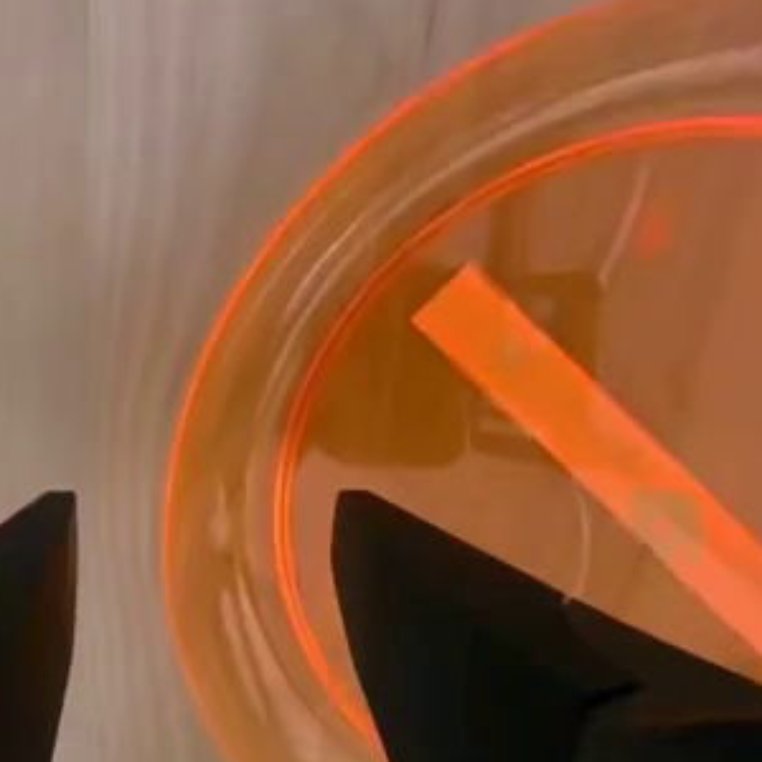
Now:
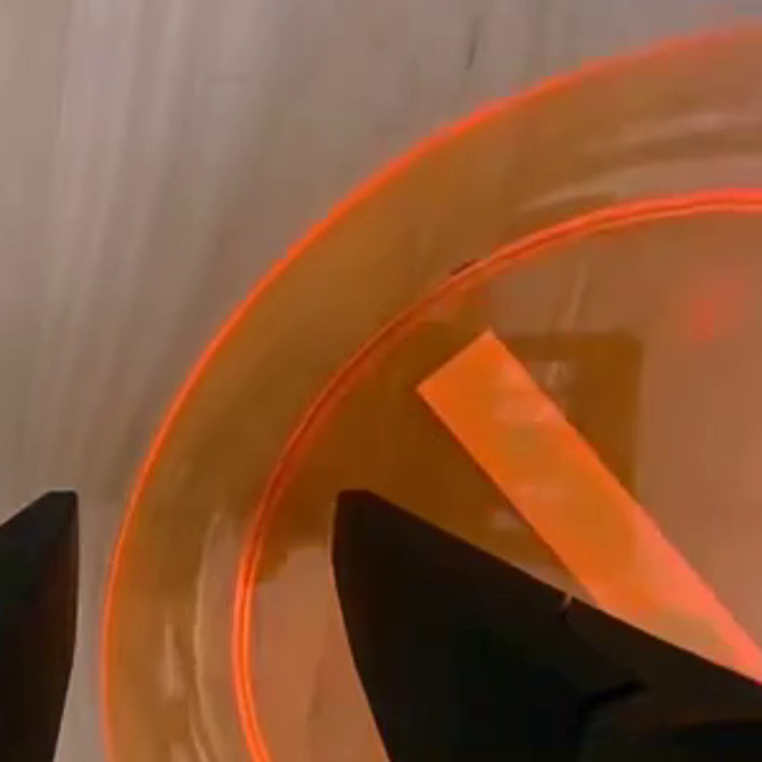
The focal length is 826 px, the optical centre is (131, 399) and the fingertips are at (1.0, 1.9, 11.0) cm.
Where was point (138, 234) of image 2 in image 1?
[163, 213]
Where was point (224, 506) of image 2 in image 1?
[259, 428]
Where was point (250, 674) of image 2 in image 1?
[293, 573]
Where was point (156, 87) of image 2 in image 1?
[165, 89]
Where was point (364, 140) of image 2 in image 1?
[345, 114]
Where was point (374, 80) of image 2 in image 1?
[350, 62]
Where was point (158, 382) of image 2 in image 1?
[193, 330]
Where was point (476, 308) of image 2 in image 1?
[456, 245]
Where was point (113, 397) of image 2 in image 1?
[156, 345]
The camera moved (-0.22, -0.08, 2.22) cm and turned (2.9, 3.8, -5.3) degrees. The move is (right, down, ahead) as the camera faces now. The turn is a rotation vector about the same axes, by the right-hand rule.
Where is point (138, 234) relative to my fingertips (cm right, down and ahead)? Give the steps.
Same point in image 1: (163, 213)
Lens distortion: small
Without the rotation = (163, 213) rotated by (-2.9, -3.8, 5.3) degrees = (123, 258)
Shift in y = 258 − 234 = 24 px
Pixels from centre = 258 − 399 = -141 px
Depth = (focal length × move down − pixels from centre × move ahead) ÷ shift = (826 × (-0.08) − (-141) × 2.22) ÷ 24 = (-66.08 − (-313.02)) ÷ 24 = 246.94 ÷ 24 = 10.3 cm
Right of the camera = (x − centre x) × depth ÷ focal length = (138 − 131) × 10.3 ÷ 826 = 0.1 cm
Down from the camera = (y − centre y) × depth ÷ focal length = (234 − 399) × 10.3 ÷ 826 = -2.1 cm
From the fingertips = (right, down, depth) − fingertips = (0.1, -2.1, 10.3) − (1.0, 1.9, 11.0) = (-0.9, -4.0, -0.7) cm
Between the fingers? no
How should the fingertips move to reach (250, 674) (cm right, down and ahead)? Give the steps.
Same point in image 1: (293, 573)
Lens distortion: small
Without the rotation = (293, 573) rotated by (-2.9, -3.8, 5.3) degrees = (220, 627)
Shift in y = 627 − 674 = -47 px
Pixels from centre = 627 − 399 = 228 px
Depth = (focal length × move down − pixels from centre × move ahead) ÷ shift = (826 × (-0.08) − 228 × 2.22) ÷ (-47) = (-66.08 − 506.16) ÷ (-47) = -572.24 ÷ (-47) = 12.2 cm
Right of the camera = (x − centre x) × depth ÷ focal length = (250 − 131) × 12.2 ÷ 826 = 1.8 cm
Down from the camera = (y − centre y) × depth ÷ focal length = (674 − 399) × 12.2 ÷ 826 = 4.1 cm
From the fingertips = (right, down, depth) − fingertips = (1.8, 4.1, 12.2) − (1.0, 1.9, 11.0) = (0.8, 2.2, 1.2) cm
Between the fingers? no
